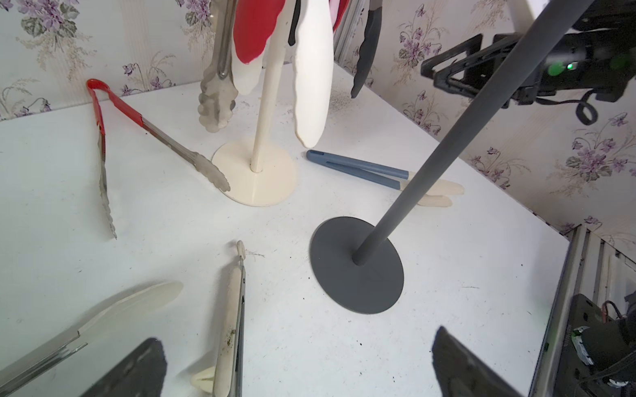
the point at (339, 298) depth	35 centimetres
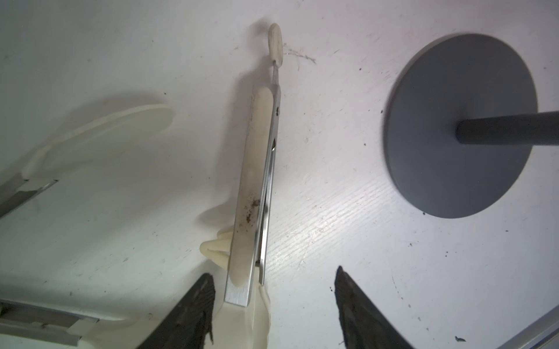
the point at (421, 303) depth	19 centimetres
